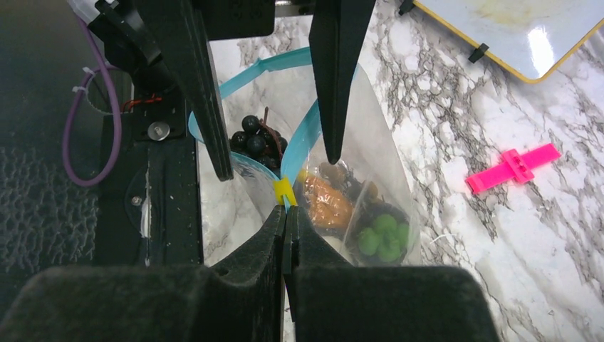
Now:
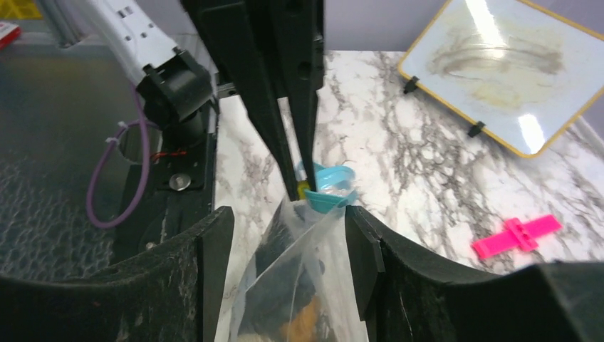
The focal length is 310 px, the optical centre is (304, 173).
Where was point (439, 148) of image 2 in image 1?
[437, 77]
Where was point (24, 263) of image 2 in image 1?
[11, 225]
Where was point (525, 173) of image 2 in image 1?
[527, 100]
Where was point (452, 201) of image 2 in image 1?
[448, 134]
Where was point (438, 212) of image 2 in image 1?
[433, 147]
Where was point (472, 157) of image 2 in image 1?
[472, 85]
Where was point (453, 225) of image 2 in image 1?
[448, 160]
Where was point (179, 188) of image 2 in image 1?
[159, 138]
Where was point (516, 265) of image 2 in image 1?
[509, 197]
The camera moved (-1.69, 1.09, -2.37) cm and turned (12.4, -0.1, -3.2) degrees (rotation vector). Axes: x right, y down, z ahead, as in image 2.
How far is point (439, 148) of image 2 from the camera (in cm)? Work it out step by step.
In image 1: (437, 77)
Lens distortion: small
With the camera's turn undone = (437, 77) rotated by (-12.4, 0.1, 3.2) degrees = (436, 154)
Shift in y = 154 − 148 = 6 px, too small to triangulate
Depth ≈ 54.5 cm
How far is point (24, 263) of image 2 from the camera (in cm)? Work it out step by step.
In image 1: (11, 225)
Lens distortion: small
With the camera's turn undone = (11, 225) rotated by (-12.4, 0.1, 3.2) degrees = (-9, 280)
Shift in x = -9 − 24 = -33 px
Pixels from centre = -9 − 304 = -313 px
Depth = (focal length × move right − pixels from centre × move ahead) ÷ shift = (310 × (-1.69) − (-313) × (-2.37)) ÷ (-33) = (-523.9 − 741.81) ÷ (-33) = -1265.71 ÷ (-33) = 38.4 cm
